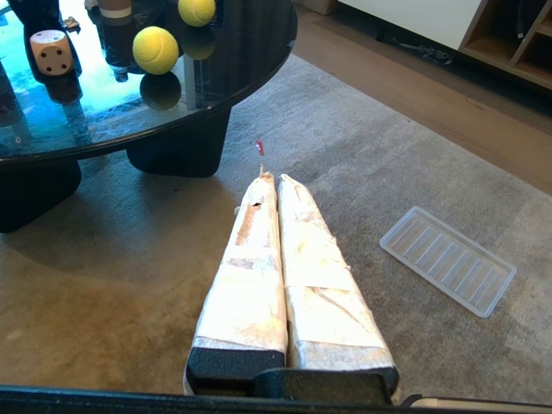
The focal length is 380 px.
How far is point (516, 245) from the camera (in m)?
0.94
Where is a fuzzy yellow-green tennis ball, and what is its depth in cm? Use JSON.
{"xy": [156, 46], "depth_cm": 53.6}
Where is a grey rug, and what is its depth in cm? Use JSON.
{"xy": [56, 304], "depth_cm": 78.5}
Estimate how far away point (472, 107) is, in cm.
136.0
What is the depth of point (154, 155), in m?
1.00
